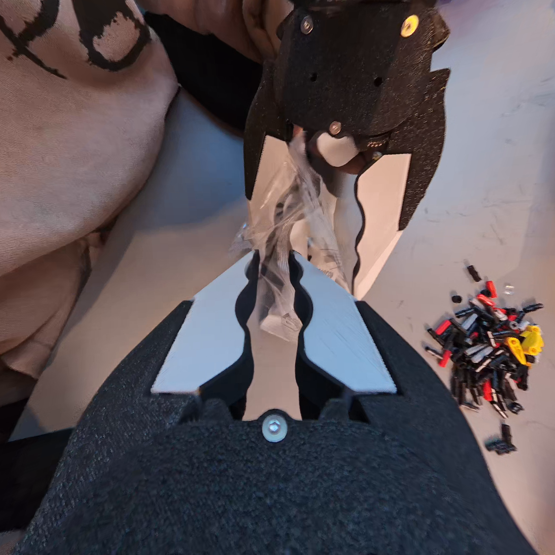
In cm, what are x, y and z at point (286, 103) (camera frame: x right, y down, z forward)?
(0.5, -9.0, 12.1)

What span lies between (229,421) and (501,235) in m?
0.296

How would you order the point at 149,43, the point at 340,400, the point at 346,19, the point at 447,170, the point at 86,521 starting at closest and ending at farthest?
the point at 86,521, the point at 340,400, the point at 346,19, the point at 149,43, the point at 447,170

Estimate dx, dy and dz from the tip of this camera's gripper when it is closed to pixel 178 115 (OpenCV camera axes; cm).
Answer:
(-9.4, -13.9, 6.8)

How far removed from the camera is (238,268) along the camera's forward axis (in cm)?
11.5

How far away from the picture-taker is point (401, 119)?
109 millimetres

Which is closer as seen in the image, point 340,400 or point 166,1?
point 340,400

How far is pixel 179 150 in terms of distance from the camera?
0.217m

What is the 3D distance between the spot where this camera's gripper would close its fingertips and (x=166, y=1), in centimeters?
23.7

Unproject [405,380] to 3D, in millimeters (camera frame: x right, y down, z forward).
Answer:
(36, 29, 66)

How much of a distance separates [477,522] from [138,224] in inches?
9.72

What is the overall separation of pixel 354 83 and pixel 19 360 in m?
0.279

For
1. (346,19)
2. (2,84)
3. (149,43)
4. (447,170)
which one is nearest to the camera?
(346,19)

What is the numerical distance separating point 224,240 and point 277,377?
129mm

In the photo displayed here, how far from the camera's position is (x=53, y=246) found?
151mm

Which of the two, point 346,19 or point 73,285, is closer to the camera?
point 346,19

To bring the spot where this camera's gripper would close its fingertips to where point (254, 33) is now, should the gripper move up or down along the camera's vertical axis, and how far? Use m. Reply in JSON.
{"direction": "up", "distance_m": 0.169}

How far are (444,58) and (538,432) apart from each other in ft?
1.228

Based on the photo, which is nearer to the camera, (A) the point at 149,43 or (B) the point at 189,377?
(B) the point at 189,377

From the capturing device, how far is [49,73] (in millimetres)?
141

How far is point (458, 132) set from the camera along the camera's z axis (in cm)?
23.6

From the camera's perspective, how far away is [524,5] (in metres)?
0.257

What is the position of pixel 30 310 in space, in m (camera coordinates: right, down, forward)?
(-0.171, 0.023, 0.162)

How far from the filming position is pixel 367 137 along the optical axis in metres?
0.120

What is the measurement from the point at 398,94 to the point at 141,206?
206 millimetres

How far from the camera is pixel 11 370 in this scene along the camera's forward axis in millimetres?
212

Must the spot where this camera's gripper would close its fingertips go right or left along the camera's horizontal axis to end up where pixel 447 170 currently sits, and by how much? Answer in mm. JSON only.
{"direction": "right", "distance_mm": 168}
